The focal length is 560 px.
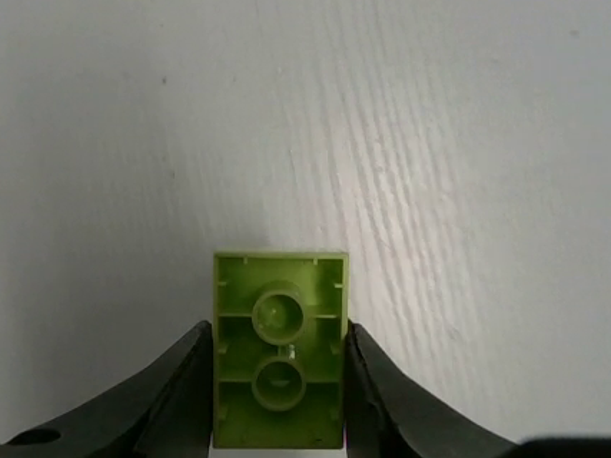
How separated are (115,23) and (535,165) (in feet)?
0.543

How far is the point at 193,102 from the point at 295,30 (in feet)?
0.150

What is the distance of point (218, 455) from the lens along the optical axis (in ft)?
0.691

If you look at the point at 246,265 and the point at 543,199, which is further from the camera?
the point at 543,199

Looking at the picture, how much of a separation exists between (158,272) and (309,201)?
6.3cm

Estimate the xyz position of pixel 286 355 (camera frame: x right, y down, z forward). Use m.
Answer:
(-0.004, 0.030, 0.133)

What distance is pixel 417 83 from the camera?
21.4cm

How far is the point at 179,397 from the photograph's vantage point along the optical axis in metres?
0.096

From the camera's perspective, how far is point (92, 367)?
0.207 metres

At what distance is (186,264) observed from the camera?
209 mm

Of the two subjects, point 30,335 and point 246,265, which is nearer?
point 246,265

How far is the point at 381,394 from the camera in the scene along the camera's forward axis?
0.309 ft

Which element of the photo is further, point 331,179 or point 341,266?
point 331,179

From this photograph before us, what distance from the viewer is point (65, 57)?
0.207 m

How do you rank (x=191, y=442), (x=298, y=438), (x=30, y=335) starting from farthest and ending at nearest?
(x=30, y=335)
(x=298, y=438)
(x=191, y=442)

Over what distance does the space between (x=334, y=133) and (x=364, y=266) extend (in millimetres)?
51

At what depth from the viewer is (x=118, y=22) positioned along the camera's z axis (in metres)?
0.208

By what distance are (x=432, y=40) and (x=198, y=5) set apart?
0.287ft

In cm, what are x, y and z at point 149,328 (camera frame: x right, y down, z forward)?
(-5.9, 3.8, 20.9)

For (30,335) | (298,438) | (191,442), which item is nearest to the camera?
(191,442)

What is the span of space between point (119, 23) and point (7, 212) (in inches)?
3.15

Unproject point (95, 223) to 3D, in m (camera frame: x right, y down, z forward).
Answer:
(-0.078, -0.002, 0.207)

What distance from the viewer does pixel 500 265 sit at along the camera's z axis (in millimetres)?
217
